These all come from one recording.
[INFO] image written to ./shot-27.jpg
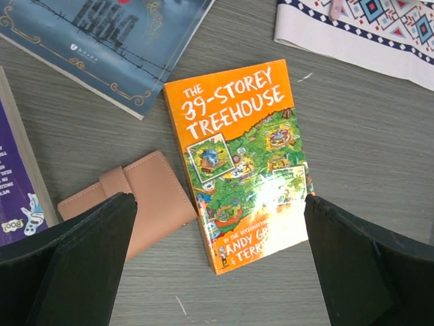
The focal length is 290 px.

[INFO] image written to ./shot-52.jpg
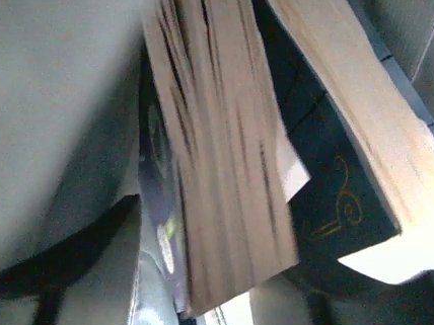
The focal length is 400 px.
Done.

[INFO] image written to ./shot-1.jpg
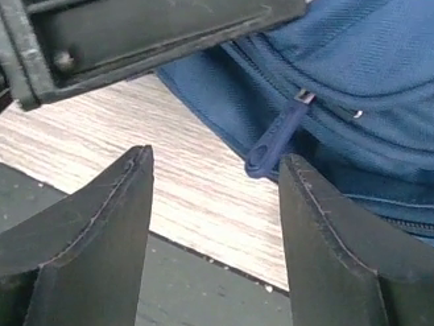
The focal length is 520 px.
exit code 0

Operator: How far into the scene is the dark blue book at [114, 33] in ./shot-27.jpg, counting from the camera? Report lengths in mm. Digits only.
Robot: 265
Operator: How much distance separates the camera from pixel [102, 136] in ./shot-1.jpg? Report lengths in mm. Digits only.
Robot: 336
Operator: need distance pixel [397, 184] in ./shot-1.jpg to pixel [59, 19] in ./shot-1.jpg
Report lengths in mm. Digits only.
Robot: 131
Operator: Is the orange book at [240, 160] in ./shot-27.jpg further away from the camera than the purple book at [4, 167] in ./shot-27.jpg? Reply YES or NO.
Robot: YES
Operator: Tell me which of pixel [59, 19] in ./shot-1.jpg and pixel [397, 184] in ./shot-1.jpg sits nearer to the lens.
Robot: pixel [59, 19] in ./shot-1.jpg
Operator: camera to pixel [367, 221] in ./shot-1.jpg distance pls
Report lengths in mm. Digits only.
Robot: 97
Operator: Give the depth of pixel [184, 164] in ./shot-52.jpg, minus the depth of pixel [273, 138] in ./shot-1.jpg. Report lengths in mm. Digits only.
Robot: -84
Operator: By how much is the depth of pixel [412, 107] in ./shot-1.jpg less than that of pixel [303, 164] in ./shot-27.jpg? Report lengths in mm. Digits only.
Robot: 150
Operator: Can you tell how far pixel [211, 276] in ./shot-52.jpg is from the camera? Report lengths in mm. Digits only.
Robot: 89
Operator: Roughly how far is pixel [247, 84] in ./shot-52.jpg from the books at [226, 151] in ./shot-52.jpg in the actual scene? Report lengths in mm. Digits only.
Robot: 17
